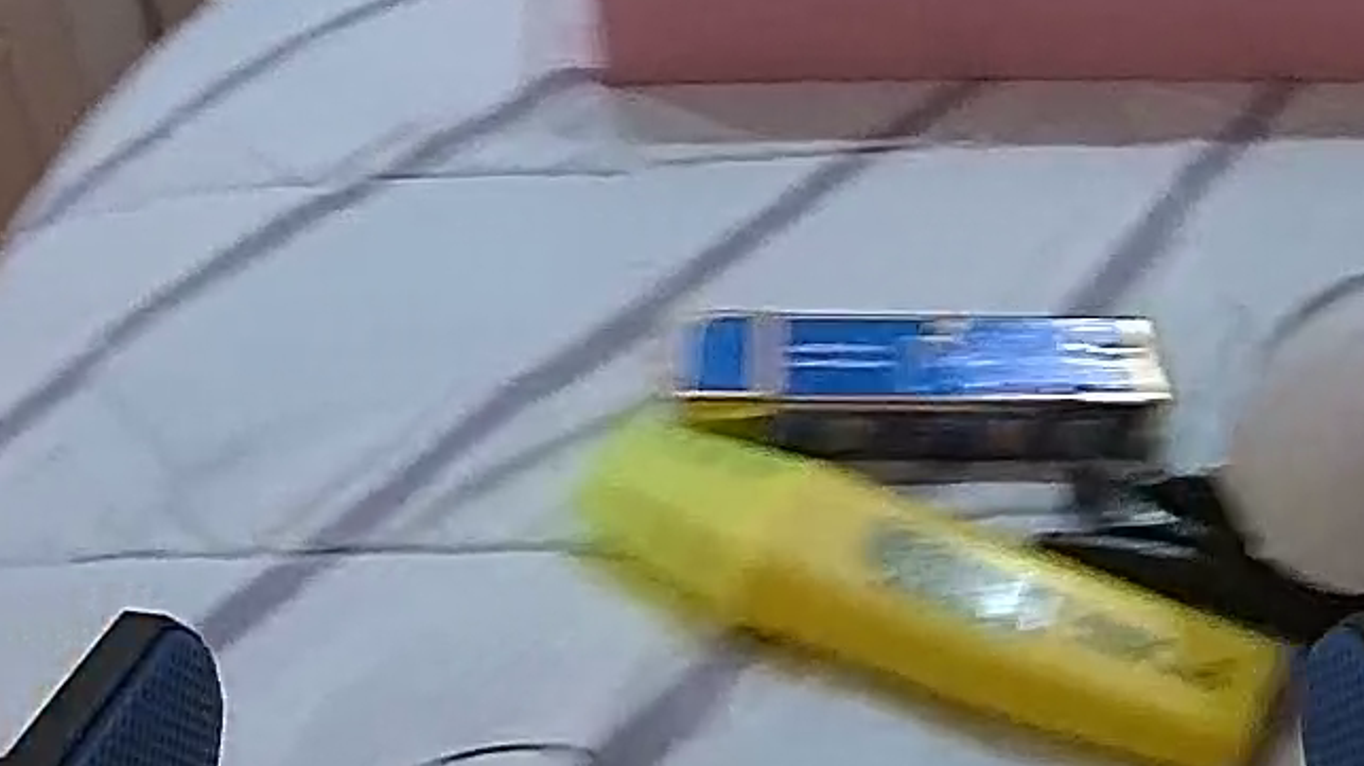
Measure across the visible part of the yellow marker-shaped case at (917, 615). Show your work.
Physical span ≈ 2.6 cm
Opposite edges: (890, 689), (956, 514)
Span in pixels = √((956 - 890)² + (689 - 514)²) = 187 px
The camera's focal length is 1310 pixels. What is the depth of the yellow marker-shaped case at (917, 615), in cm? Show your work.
Distance from the camera = focal length · physical span / span in pixels = 1310 · 2.6 / 187 = 18.2 cm
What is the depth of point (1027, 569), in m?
0.17
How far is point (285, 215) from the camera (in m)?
0.26
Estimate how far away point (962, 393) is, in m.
0.20
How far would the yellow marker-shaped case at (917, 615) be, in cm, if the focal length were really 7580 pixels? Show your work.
Distance from the camera = focal length · physical span / span in pixels = 7580 · 2.6 / 187 = 105.4 cm
